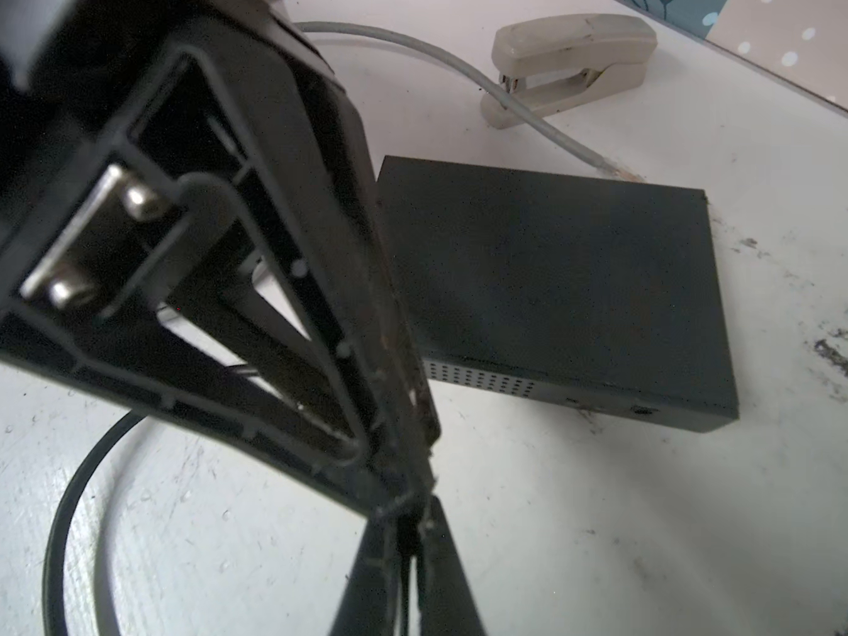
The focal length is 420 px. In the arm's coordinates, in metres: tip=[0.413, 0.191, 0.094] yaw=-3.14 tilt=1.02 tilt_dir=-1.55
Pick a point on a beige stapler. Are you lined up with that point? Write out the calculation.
Beige stapler: at (574, 58)
Spot straight below the gripper: (402, 515)
Error right in the picture ≈ 0.097 m
Error up in the picture ≈ 0.219 m
Picture right, in the arm's axes = (cos(yaw), sin(yaw)) = (cos(-3.14), sin(-3.14)) = (-1.000, -0.002)
Picture up, in the arm's axes = (-sin(yaw), cos(yaw)) = (0.002, -1.000)
Move = error right × picture right + error up × picture up = 0.097 × (-1.000, -0.002) + 0.219 × (0.002, -1.000) = (-0.097, -0.219) m
Goal = tip + move = (0.413, 0.191) + (-0.097, -0.219) = (0.316, -0.028) m
Length of the move = √((-0.097)² + (-0.219)²) = 0.240 m
Lined up (within 0.02 m)? 0.240 ≥ 0.02, so no
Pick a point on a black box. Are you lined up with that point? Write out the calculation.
Black box: at (557, 282)
Spot straight below the gripper: (402, 515)
Error right in the picture ≈ 0.065 m
Error up in the picture ≈ 0.088 m
Picture right, in the arm's axes = (cos(yaw), sin(yaw)) = (cos(-3.14), sin(-3.14)) = (-1.000, -0.002)
Picture up, in the arm's axes = (-sin(yaw), cos(yaw)) = (0.002, -1.000)
Move = error right × picture right + error up × picture up = 0.065 × (-1.000, -0.002) + 0.088 × (0.002, -1.000) = (-0.065, -0.088) m
Goal = tip + move = (0.413, 0.191) + (-0.065, -0.088) = (0.348, 0.103) m
Length of the move = √((-0.065)² + (-0.088)²) = 0.109 m
Lined up (within 0.02 m)? 0.109 ≥ 0.02, so no
